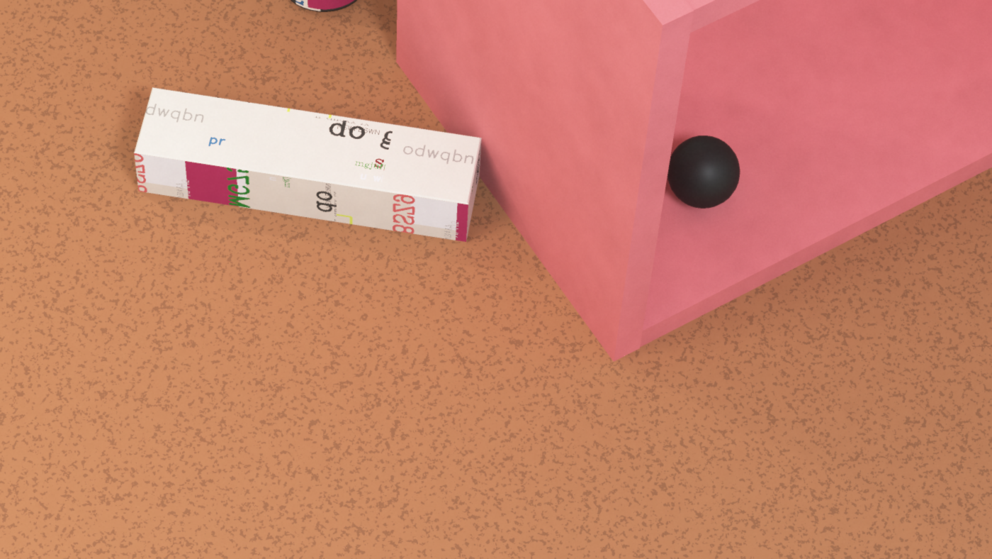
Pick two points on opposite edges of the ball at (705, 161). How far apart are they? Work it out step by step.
Actual size ≈ 3.9 cm
Edge pixels: (699, 207), (709, 136)
Size in the image = √((709 - 699)² + (207 - 136)²) = 72 px
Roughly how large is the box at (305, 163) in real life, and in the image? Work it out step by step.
Actual size ≈ 18.6 cm
Edge pixels: (138, 138), (475, 190)
Size in the image = √((475 - 138)² + (190 - 138)²) = 341 px
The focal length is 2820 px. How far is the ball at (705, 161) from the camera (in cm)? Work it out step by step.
Distance from the camera = focal length × actual size / size in the image = 2820 × 3.9 / 72 = 152.8 cm
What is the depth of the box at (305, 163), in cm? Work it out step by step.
Distance from the camera = focal length × actual size / size in the image = 2820 × 18.6 / 341 = 153.8 cm
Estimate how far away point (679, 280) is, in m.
1.52
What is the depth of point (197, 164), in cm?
152.9
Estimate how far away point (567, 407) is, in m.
1.50
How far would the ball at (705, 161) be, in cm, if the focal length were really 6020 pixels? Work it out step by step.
Distance from the camera = focal length × actual size / size in the image = 6020 × 3.9 / 72 = 326.1 cm
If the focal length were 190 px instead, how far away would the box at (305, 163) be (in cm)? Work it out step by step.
Distance from the camera = focal length × actual size / size in the image = 190 × 18.6 / 341 = 10.4 cm
